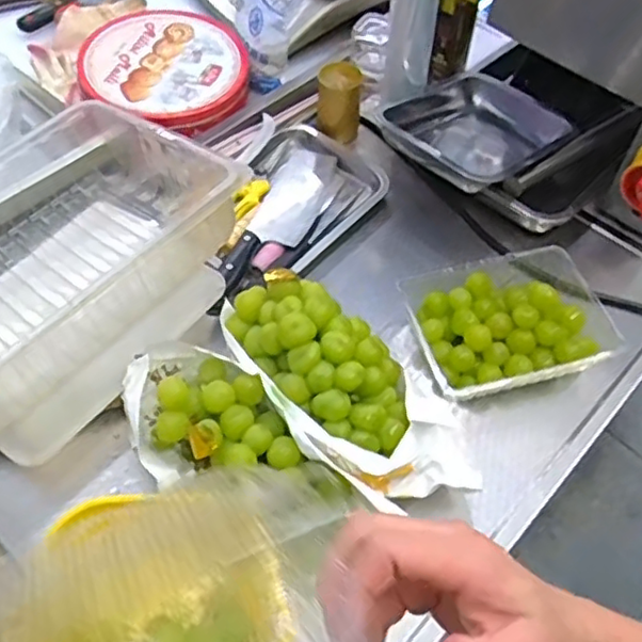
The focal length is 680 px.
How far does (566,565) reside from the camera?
145.8 cm

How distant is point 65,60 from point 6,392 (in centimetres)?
66.9

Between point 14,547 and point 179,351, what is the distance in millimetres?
236

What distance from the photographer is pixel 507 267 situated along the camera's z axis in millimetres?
822

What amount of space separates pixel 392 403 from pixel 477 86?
559mm

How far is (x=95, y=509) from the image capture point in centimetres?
56.0

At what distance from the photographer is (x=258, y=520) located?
0.582 meters

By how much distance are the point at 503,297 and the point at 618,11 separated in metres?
0.324

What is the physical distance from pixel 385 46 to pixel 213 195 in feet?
1.443

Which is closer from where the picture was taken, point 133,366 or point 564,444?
point 133,366

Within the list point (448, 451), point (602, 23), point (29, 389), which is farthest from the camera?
point (602, 23)

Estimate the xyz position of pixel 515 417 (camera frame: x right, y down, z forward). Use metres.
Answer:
(0.212, 0.105, 0.746)

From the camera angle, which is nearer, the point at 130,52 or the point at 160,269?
the point at 160,269

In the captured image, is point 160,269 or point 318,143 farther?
point 318,143

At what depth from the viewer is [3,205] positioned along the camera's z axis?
0.734 m

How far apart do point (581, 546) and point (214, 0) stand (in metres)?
1.306

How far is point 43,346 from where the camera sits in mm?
552

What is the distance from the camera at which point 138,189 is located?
759 millimetres

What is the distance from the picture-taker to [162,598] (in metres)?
0.555

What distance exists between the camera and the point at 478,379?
72.2cm

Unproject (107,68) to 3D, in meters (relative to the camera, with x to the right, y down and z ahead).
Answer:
(-0.290, -0.342, 0.912)

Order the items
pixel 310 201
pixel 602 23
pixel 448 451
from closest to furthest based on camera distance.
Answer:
pixel 448 451 → pixel 602 23 → pixel 310 201

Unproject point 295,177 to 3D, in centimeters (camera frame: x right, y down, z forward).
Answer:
(-3.3, -18.8, 88.9)
